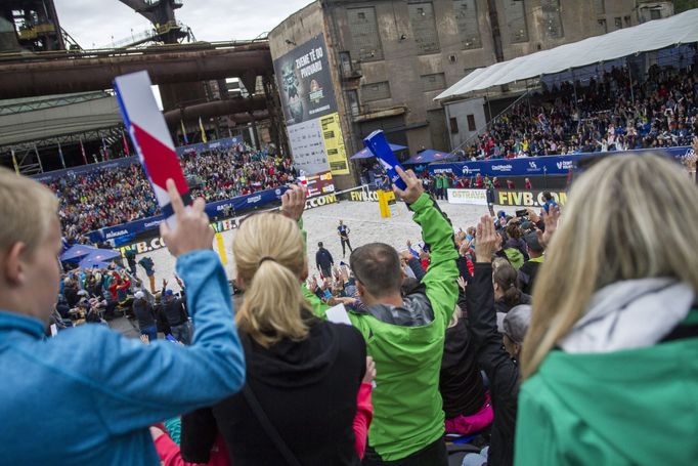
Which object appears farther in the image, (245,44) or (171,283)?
(245,44)

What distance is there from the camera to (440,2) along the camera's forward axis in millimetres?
36500

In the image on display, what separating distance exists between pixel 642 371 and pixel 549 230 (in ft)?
9.38

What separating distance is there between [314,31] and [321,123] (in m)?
6.05

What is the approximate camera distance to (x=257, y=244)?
6.56 ft

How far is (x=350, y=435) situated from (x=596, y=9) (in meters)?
48.5

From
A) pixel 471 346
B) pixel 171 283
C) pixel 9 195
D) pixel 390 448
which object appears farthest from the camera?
pixel 171 283

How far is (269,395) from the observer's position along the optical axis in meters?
1.76

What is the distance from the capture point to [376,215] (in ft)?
85.5

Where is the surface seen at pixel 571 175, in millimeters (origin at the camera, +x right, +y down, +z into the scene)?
(756, -195, 1722)

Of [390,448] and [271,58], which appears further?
[271,58]

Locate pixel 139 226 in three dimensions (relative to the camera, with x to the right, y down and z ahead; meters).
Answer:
(-12.80, -0.38, 31.02)

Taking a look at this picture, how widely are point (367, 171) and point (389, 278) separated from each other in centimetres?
3226

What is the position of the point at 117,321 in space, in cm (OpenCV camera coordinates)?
(-704, 267, 1541)

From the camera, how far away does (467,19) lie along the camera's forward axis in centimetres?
3747

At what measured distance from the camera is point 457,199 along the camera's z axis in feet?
82.0

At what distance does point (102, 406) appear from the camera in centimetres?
121

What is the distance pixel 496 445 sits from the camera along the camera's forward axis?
274 centimetres

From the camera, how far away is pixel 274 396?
1755mm

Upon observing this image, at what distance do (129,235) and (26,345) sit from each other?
1258 inches

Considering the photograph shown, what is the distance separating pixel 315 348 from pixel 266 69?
38.1m

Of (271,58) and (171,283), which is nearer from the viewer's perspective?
(171,283)

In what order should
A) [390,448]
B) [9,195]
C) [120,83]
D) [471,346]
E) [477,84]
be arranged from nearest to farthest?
[9,195], [120,83], [390,448], [471,346], [477,84]
